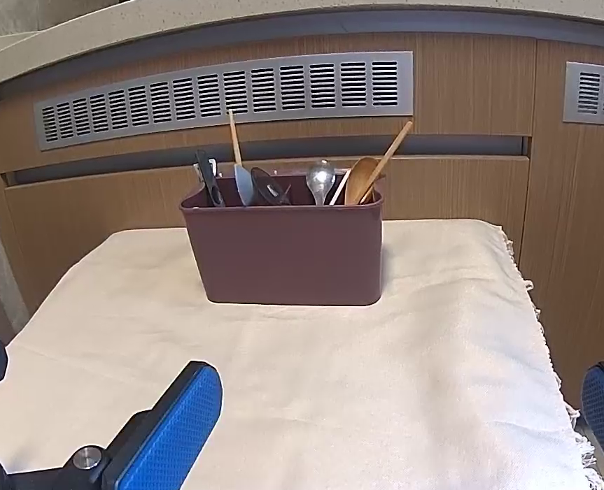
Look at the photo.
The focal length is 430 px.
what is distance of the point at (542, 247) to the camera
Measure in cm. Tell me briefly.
Roughly 52.4 cm.

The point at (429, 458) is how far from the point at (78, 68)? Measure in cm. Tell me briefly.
Close to 64.6 cm.

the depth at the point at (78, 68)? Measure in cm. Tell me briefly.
Somewhere near 54.3 cm.

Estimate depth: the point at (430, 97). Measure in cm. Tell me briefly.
The point at (430, 97) sits about 47.4 cm away.

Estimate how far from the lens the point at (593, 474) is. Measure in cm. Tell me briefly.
19.5 cm.

